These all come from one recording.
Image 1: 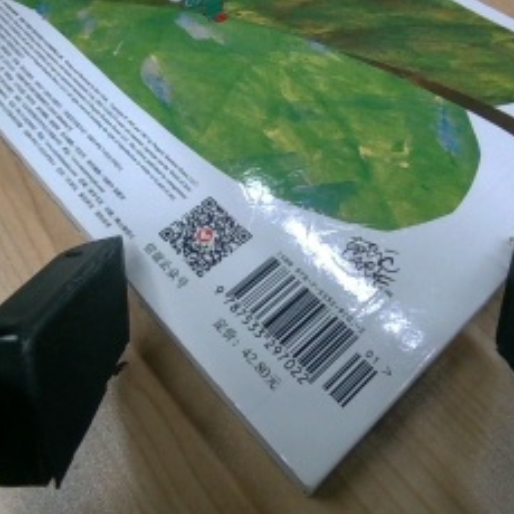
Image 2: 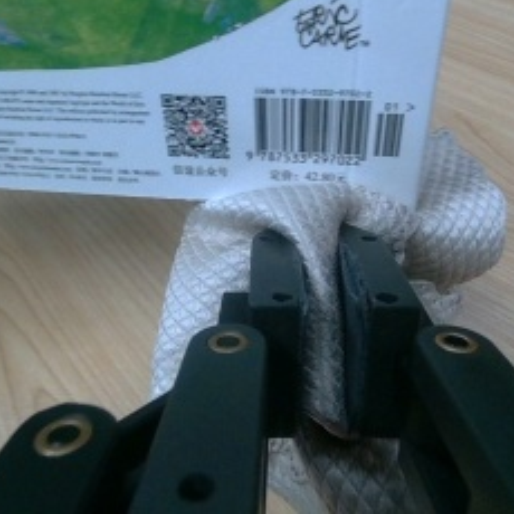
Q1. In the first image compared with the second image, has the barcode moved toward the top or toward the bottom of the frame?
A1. toward the bottom

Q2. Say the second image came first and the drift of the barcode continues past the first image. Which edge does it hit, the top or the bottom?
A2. the bottom

